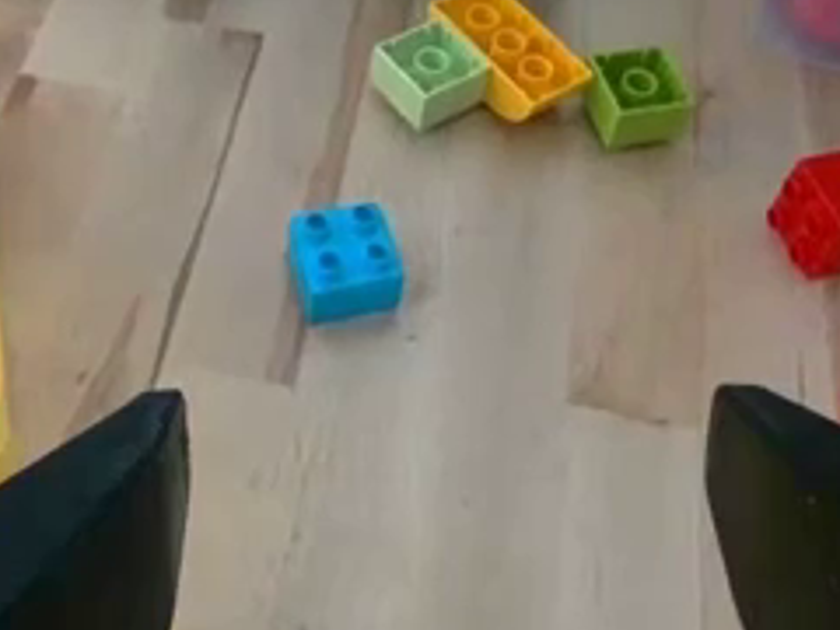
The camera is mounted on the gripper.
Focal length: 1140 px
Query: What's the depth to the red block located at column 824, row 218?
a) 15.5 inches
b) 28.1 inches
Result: a)
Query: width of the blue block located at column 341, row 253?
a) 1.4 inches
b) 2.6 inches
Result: a)
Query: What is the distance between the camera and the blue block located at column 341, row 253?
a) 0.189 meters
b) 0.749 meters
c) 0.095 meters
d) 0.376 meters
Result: d)
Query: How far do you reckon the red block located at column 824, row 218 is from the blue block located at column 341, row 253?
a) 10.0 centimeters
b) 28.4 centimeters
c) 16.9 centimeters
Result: c)
